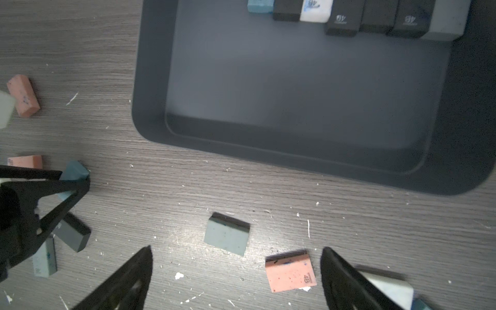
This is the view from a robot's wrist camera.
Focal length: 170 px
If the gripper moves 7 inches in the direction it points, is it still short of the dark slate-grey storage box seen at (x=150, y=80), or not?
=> Nope.
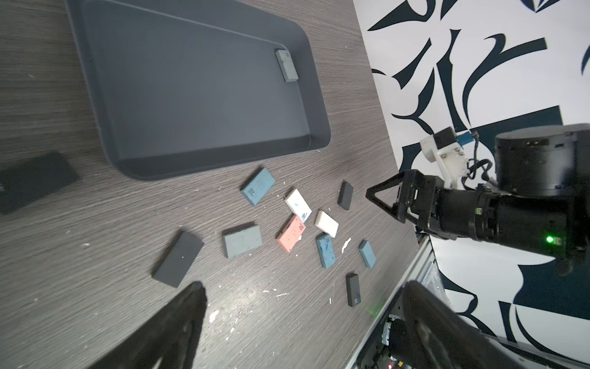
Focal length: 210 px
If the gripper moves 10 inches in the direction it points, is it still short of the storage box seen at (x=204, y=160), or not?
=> Nope.
